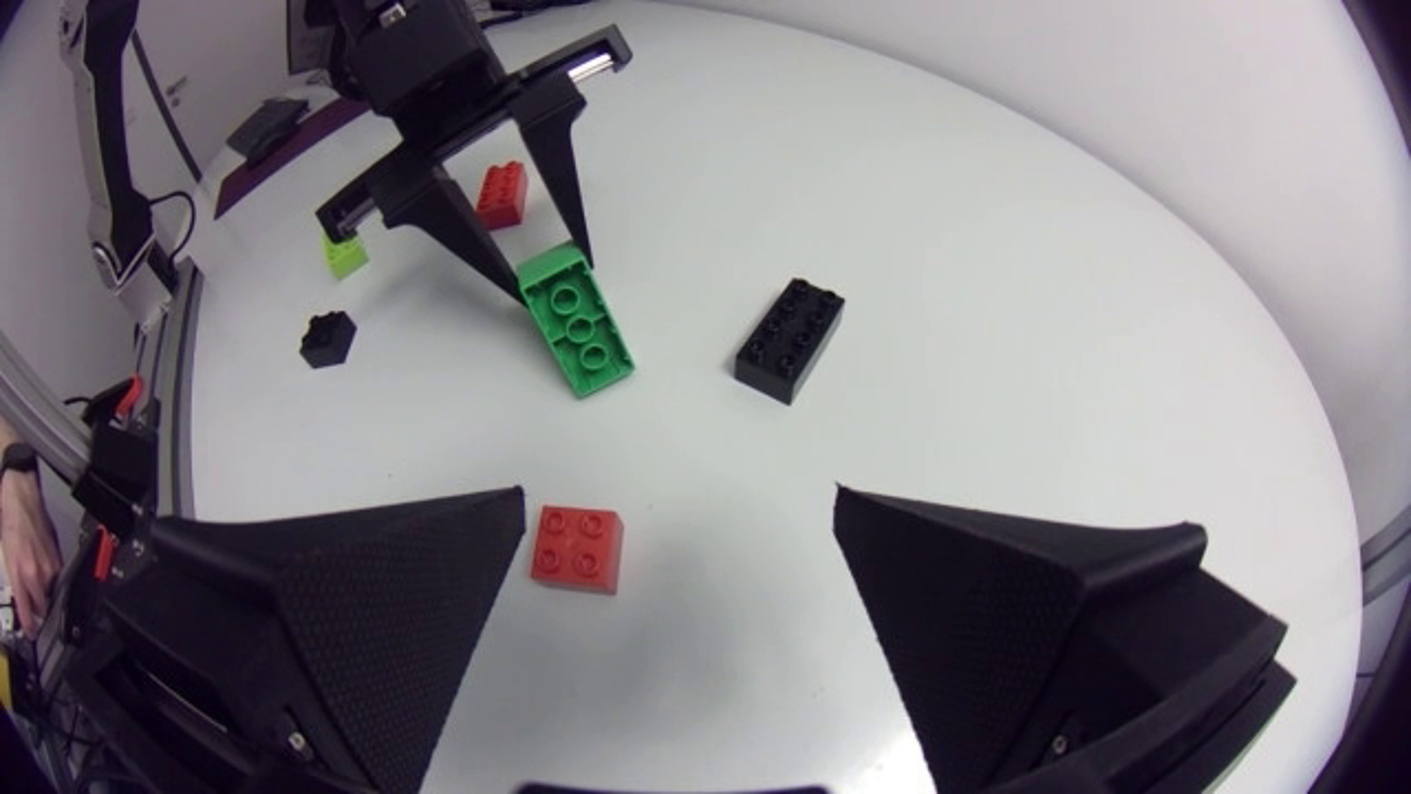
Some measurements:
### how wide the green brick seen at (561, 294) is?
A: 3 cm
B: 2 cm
A

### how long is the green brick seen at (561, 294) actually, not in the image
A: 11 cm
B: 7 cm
B

